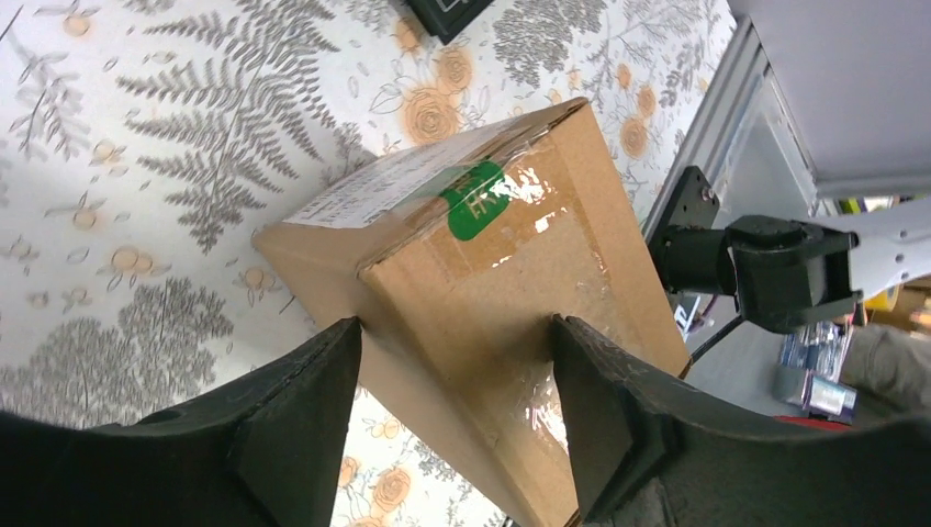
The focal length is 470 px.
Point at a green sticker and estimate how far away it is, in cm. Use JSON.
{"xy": [474, 201], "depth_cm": 12.8}
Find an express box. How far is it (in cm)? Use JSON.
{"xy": [494, 242], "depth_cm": 13.2}
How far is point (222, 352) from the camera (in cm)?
25.6
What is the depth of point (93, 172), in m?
0.220
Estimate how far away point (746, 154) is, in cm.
56.5
